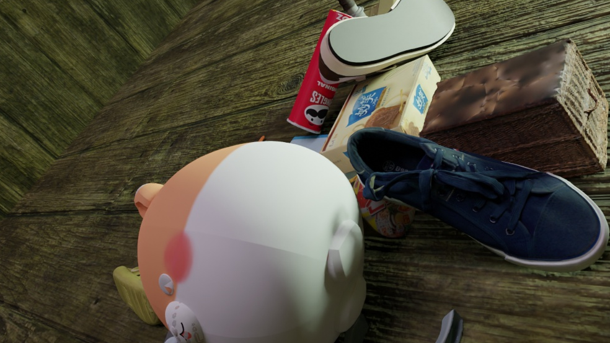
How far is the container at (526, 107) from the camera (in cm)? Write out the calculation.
Edge pixels: (428, 110), (609, 110)
Real size parallel to the image plane ≈ 21.7 cm
Size in the image = 609 - 428 = 181 px
Focal length ≈ 570 px
Depth = focal length · real size / size in the image = 570 · 21.7 / 181 = 68.3 cm
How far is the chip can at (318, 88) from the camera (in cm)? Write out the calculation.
Edge pixels: (346, 13), (302, 129)
Real size parallel to the image plane ≈ 23.4 cm
Size in the image = √((346 - 302)² + (129 - 13)²) = 124 px
Depth = focal length · real size / size in the image = 570 · 23.4 / 124 = 107.6 cm
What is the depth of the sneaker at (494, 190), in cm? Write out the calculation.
Edge pixels: (349, 161), (609, 233)
Real size parallel to the image plane ≈ 28.4 cm
Size in the image = √((609 - 349)² + (233 - 161)²) = 270 px
Depth = focal length · real size / size in the image = 570 · 28.4 / 270 = 60.0 cm
